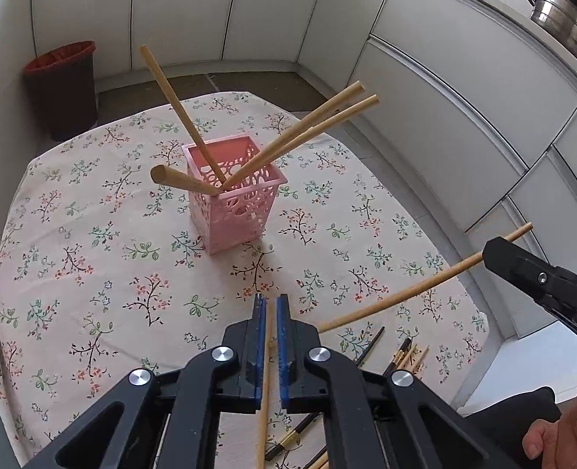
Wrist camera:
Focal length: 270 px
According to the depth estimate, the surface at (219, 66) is 102 centimetres from the camera.
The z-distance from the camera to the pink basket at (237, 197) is 22 centimetres.
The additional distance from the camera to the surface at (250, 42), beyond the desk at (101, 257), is 72 centimetres.
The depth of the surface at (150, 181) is 32 centimetres.
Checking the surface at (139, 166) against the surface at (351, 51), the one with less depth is the surface at (139, 166).
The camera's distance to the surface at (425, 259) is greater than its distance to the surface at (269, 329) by 12 centimetres.
